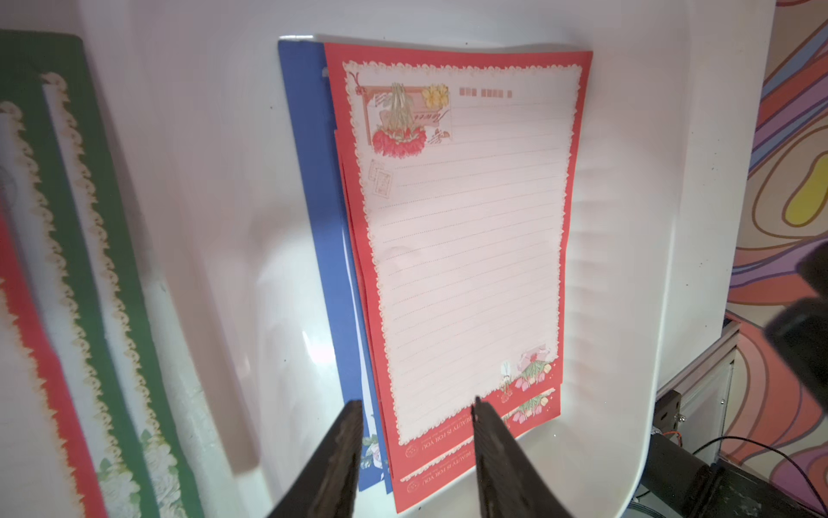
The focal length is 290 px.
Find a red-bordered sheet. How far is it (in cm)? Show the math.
Position in the image: (458, 130)
Endpoints: (444, 485), (458, 53)
Apparent size = √((458 - 444)² + (485 - 53)²) = 432 px
Actual size ≈ 28.6 cm
Distance from the camera = focal length · actual size / apparent size = 290 · 28.6 / 432 = 19.2 cm
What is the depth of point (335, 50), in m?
0.136
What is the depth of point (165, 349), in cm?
13.1
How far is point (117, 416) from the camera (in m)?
0.128
